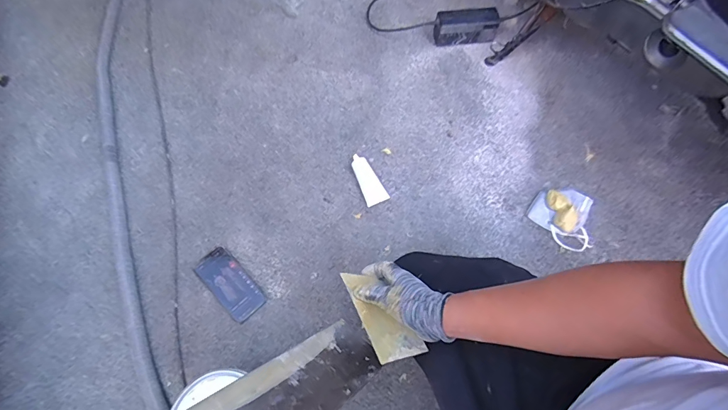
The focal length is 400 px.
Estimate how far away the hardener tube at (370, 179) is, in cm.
91.3
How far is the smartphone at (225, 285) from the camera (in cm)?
82.7
